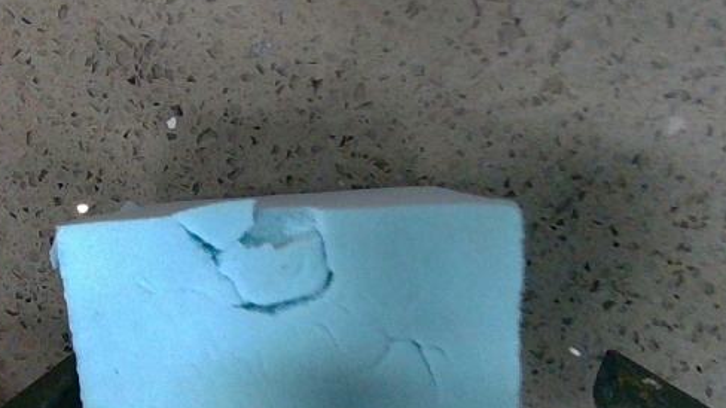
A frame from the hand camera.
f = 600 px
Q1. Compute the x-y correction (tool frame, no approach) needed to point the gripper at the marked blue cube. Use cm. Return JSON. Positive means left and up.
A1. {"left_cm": 0.9, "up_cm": 2.0}

